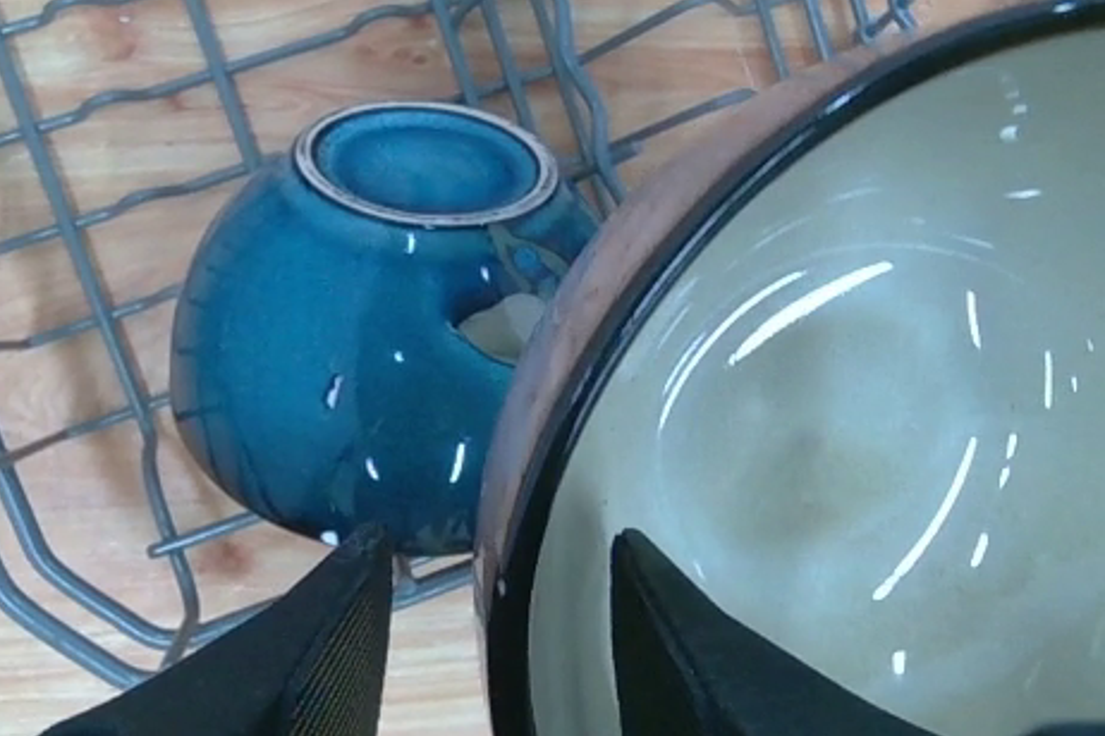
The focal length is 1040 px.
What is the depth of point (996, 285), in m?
0.15
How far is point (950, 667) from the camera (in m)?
0.17
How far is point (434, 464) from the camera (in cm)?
21.8
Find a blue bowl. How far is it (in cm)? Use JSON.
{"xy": [395, 242], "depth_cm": 21.3}
